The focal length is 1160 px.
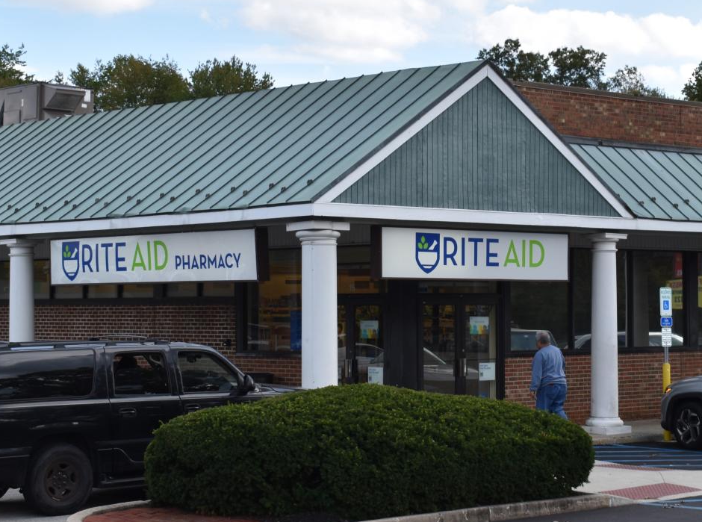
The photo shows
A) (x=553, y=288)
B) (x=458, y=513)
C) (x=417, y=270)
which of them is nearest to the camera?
(x=458, y=513)

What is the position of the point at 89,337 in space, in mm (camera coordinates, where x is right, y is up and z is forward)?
(-5077, -1478, 22591)

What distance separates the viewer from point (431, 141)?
57.4 ft

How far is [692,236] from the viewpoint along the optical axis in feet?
70.6

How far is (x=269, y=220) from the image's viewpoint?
1666 centimetres

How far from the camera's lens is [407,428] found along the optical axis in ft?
36.0

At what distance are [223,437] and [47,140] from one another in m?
15.3

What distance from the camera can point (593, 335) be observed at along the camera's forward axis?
1958 cm

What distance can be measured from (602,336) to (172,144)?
26.9ft

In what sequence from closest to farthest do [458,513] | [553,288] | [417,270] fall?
[458,513] → [417,270] → [553,288]

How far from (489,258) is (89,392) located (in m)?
7.78

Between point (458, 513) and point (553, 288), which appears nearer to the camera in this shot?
point (458, 513)

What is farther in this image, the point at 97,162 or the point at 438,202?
the point at 97,162

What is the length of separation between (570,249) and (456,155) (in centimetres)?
436

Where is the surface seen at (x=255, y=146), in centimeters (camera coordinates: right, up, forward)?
(-156, 186, 1898)

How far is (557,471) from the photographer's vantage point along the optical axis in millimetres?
11830

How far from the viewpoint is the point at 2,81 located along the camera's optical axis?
6892 centimetres

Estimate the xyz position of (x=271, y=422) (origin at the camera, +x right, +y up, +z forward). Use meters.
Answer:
(-0.72, -1.47, 10.62)

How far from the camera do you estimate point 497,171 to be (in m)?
18.3

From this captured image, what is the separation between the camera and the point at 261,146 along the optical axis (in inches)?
743

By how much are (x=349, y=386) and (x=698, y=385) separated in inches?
316

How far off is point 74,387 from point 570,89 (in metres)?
12.5

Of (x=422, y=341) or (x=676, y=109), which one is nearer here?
(x=422, y=341)
